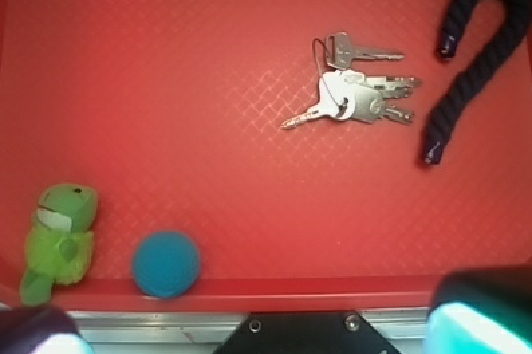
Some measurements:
- Camera-frame coordinates of the blue knitted ball (x forward, y right, z down), in cm?
= 27.1, -6.1, 6.6
- What are the coordinates, in cm, of the green animal in a camera-centered frame with axes x forward, y right, z down?
= 26.4, -12.4, 5.0
